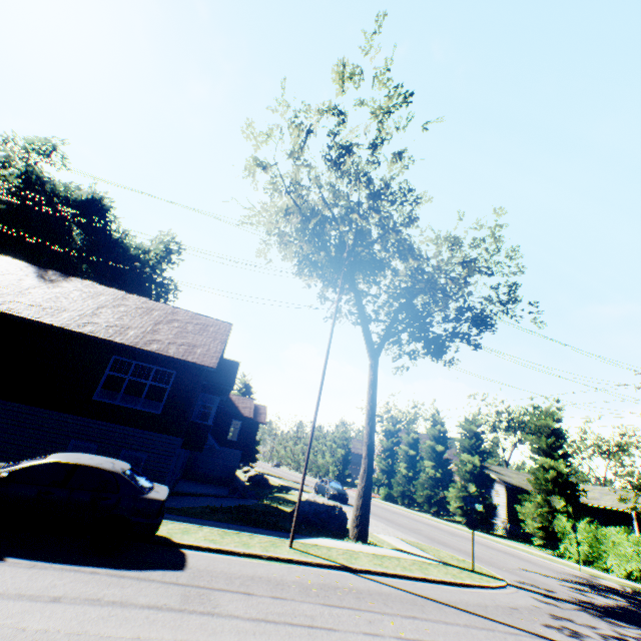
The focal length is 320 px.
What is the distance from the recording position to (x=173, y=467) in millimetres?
17203

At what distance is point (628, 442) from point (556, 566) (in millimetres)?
70556

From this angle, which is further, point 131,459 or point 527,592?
point 131,459

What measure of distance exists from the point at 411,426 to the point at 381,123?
39.1 metres

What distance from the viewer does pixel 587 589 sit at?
1373 cm

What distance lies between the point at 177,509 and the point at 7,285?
14.2 metres

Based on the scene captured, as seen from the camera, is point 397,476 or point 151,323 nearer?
point 151,323

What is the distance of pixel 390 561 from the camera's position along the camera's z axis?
1094cm

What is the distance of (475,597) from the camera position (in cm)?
934

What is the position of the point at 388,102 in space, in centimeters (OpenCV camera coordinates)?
(284, -916, 1348)

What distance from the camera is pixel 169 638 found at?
4.45 meters

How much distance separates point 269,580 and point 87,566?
3.72 meters

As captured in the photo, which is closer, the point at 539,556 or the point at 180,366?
the point at 180,366

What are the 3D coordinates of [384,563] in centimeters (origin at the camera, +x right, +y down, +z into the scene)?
(209, 796, 1051)

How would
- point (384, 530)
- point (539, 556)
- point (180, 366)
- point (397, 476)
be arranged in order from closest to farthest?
point (180, 366), point (384, 530), point (539, 556), point (397, 476)

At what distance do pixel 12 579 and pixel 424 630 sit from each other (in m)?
7.38

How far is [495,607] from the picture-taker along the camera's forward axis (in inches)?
346

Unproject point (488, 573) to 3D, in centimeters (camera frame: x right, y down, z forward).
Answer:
(644, 971, 1230)

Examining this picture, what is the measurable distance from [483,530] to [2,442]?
38.1 m

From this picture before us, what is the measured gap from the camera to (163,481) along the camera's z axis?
46.0 ft

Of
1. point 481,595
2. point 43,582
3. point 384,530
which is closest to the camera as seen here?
point 43,582

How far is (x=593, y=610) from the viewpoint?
1052 centimetres

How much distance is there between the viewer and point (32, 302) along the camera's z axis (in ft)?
51.0
